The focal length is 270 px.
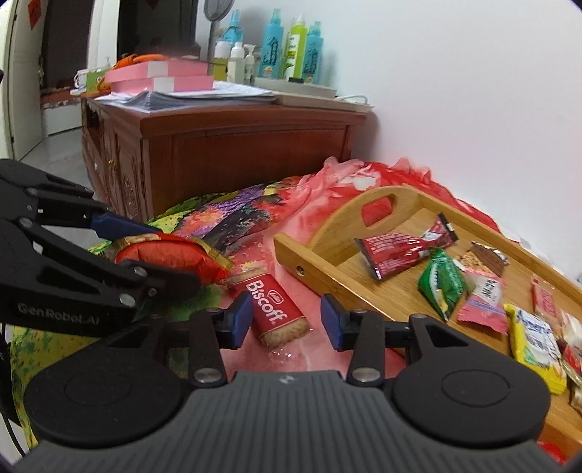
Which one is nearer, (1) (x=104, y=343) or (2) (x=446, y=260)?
(1) (x=104, y=343)

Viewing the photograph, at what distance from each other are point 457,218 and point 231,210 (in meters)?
0.298

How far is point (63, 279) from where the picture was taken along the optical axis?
0.237ft

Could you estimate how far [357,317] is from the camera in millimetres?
97

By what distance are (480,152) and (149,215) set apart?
24.73 inches

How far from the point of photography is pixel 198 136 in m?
0.316

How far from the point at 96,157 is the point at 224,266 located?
93.0cm

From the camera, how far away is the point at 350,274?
0.209m

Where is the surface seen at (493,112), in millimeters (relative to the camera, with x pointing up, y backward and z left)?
(249, -402, -426)

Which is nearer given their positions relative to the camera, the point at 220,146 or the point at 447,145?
the point at 220,146

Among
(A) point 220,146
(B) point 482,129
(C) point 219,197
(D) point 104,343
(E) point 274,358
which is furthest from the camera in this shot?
(B) point 482,129

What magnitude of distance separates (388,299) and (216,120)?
281mm

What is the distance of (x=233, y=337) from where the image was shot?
0.299 ft

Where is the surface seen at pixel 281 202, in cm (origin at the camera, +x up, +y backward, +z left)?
(3.4, -30.8, 0.7)

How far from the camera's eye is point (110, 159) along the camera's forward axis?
51.2cm

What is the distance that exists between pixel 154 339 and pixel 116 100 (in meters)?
0.446

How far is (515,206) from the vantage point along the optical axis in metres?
0.424

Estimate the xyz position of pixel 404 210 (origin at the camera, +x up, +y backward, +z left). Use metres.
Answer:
(0.026, -0.310, -0.143)

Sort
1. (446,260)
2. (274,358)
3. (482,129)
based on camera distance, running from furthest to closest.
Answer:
(482,129), (446,260), (274,358)

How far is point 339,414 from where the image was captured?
0.145 ft

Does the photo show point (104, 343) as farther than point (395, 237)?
No

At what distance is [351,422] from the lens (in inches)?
1.64

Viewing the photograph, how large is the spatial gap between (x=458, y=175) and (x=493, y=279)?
16.39 inches
